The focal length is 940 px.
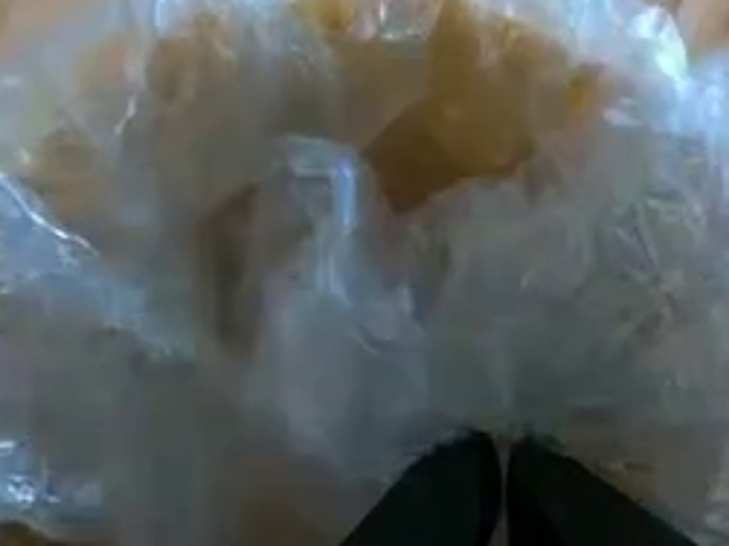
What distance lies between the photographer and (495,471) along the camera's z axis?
102mm

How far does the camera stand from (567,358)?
107 millimetres

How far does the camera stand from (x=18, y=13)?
0.485ft

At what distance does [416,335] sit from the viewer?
11.0 centimetres

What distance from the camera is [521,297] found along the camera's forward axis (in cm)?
10.8

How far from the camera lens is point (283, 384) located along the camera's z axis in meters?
0.113

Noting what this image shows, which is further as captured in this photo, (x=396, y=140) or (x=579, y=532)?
(x=396, y=140)

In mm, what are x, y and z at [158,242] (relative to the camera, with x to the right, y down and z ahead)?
(-25, -4, 116)

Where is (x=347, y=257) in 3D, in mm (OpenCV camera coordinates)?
(-2, -2, 112)

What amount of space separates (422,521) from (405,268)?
39 mm

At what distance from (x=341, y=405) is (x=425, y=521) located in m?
0.033

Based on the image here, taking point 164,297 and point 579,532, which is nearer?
point 579,532

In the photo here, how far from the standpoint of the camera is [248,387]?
11.4 centimetres

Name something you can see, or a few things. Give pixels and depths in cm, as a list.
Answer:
- bubble wrap [367,242]: 11.3 cm

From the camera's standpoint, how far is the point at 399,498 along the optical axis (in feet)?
0.280

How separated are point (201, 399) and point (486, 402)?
35 millimetres

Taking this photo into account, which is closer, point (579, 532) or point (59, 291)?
point (579, 532)

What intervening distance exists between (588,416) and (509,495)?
17 millimetres
